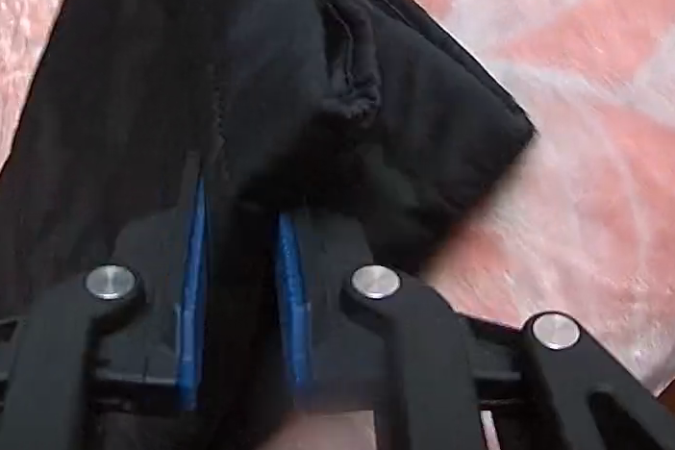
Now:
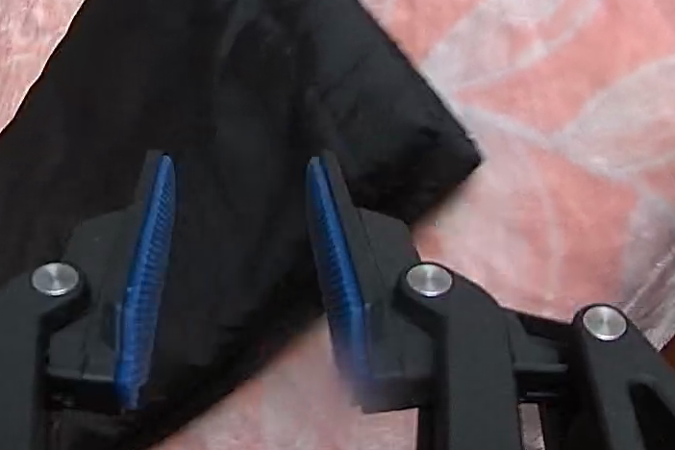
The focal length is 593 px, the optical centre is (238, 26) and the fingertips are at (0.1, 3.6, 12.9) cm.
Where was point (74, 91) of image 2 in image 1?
[66, 103]
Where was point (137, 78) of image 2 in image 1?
[125, 83]
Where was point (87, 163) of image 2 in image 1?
[89, 181]
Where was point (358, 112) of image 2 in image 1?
[371, 92]
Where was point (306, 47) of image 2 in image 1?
[299, 21]
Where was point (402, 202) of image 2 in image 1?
[443, 197]
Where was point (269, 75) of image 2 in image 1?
[262, 60]
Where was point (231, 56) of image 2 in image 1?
[217, 41]
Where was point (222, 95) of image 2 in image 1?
[214, 91]
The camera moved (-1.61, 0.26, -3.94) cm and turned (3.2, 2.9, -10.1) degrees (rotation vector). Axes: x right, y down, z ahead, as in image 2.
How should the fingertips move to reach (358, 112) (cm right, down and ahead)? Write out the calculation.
Match in image 1: (371, 92)
Lens distortion: small
Corrected for the turn = (371, 92) rotated by (-3.2, -2.9, 10.1) degrees = (325, 145)
Parallax in x = 325 − 358 = -33 px
Pixels from centre = 325 − 238 = 87 px
Depth = (focal length × move right − pixels from centre × move ahead) / parallax = (593 × (-1.61) − 87 × (-3.94)) / (-33) = (-954.73 − (-342.78)) / (-33) = -611.95 / (-33) = 18.5 cm
Right of the camera = (x − centre x) × depth / focal length = (358 − 238) × 18.5 / 593 = 3.7 cm
Down from the camera = (y − centre y) × depth / focal length = (112 − 26) × 18.5 / 593 = 2.7 cm
Offset = (right, down, depth) − fingertips = (3.7, 2.7, 18.5) − (0.1, 3.6, 12.9) = (3.6, -0.9, 5.6) cm
Would the fingertips close on that exact spot? no
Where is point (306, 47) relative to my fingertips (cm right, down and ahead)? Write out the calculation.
Match in image 1: (299, 21)
Lens distortion: small
Corrected for the turn = (299, 21) rotated by (-3.2, -2.9, 10.1) degrees = (266, 62)
Parallax in x = 266 − 306 = -40 px
Pixels from centre = 266 − 238 = 28 px
Depth = (focal length × move right − pixels from centre × move ahead) / parallax = (593 × (-1.61) − 28 × (-3.94)) / (-40) = (-954.73 − (-110.32)) / (-40) = -844.41 / (-40) = 21.1 cm
Right of the camera = (x − centre x) × depth / focal length = (306 − 238) × 21.1 / 593 = 2.4 cm
Down from the camera = (y − centre y) × depth / focal length = (47 − 26) × 21.1 / 593 = 0.7 cm
Offset = (right, down, depth) − fingertips = (2.4, 0.7, 21.1) − (0.1, 3.6, 12.9) = (2.3, -2.9, 8.2) cm
Would the fingertips close on that exact spot? no
